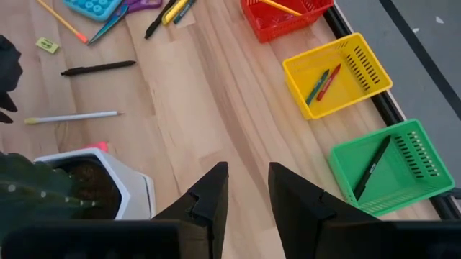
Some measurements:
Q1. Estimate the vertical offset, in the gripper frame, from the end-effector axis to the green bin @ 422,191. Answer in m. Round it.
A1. 0.16 m down.

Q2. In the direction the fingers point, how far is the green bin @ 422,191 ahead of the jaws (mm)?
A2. 206 mm.

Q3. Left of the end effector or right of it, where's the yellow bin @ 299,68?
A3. Right.

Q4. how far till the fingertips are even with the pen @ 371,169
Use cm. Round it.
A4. 25 cm.

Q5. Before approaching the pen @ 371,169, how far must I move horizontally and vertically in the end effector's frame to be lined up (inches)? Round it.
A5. 9 in right; 6 in down.

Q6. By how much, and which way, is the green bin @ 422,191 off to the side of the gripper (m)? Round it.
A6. 0.29 m right.

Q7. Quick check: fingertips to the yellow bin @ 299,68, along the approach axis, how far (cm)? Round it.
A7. 35 cm.

